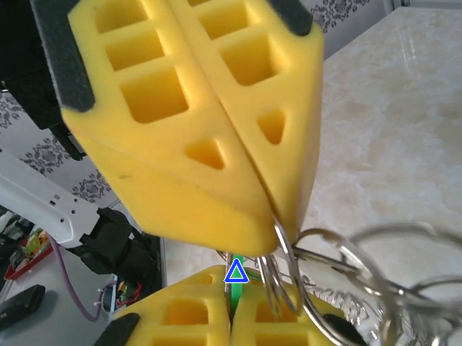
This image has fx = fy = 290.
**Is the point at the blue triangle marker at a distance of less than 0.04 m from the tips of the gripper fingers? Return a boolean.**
true

